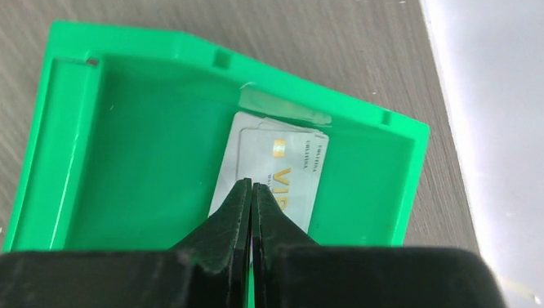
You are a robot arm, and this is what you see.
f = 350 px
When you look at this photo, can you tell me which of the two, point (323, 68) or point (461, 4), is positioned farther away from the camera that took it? point (461, 4)
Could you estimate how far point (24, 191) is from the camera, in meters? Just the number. 0.135
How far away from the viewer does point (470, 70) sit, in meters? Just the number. 0.315
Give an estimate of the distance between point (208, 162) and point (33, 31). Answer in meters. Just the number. 0.109
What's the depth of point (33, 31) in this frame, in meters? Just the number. 0.158
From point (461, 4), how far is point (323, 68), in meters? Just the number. 0.143
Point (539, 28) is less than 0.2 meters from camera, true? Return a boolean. False
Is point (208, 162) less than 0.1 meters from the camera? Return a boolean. False
